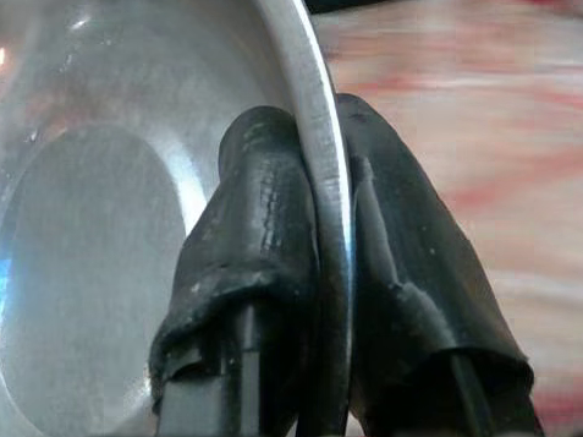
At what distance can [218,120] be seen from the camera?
0.376 feet

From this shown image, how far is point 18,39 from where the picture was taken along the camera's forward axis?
0.494ft

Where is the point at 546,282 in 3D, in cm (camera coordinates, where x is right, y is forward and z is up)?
(14.8, 28.9, -3.7)

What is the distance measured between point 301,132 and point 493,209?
12.61 inches

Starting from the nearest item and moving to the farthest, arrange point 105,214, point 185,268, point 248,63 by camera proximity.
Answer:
point 185,268 < point 248,63 < point 105,214

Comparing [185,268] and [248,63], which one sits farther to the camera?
[248,63]

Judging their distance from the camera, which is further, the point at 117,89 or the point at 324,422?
the point at 117,89

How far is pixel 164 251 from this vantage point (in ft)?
0.39

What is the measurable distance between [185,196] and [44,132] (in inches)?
2.53

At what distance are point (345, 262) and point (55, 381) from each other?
10.1 centimetres

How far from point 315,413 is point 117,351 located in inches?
2.79

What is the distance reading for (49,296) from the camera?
13.6 centimetres

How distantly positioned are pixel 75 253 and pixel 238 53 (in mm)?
70

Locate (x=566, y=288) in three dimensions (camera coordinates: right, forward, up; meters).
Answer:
(0.156, 0.283, -0.040)

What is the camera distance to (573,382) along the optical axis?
235 mm

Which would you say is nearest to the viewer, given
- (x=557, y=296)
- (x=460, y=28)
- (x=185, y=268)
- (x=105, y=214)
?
(x=185, y=268)

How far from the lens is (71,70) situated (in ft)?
0.48

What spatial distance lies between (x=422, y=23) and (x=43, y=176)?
92.1 cm

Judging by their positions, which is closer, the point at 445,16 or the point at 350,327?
the point at 350,327

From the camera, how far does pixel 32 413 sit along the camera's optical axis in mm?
133

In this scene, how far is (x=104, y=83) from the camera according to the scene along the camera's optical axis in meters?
0.14

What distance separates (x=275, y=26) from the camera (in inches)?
2.83

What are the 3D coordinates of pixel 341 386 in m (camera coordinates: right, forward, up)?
(0.006, 0.064, -0.021)
